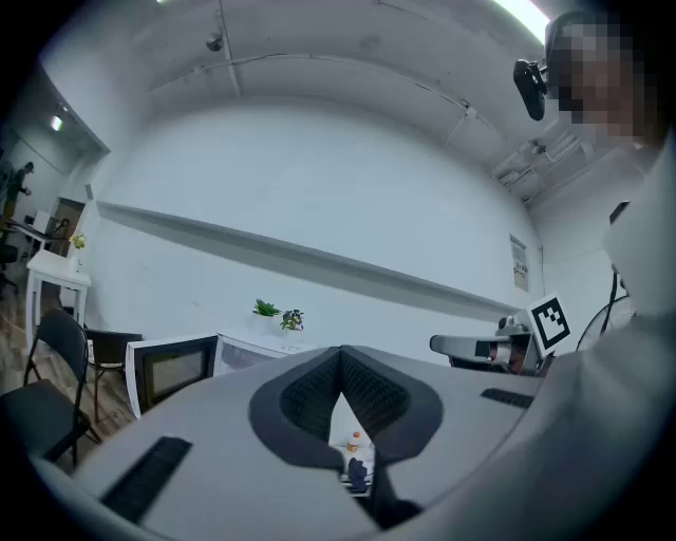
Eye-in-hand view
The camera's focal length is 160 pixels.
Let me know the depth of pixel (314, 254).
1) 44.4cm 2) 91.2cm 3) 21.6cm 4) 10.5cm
2
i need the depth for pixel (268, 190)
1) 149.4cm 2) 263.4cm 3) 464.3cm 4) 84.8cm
4
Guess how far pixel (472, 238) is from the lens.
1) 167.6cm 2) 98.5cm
2
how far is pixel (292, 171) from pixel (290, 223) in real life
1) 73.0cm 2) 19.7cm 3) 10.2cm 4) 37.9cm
4
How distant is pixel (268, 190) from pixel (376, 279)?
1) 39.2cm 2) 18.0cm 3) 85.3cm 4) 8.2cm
3
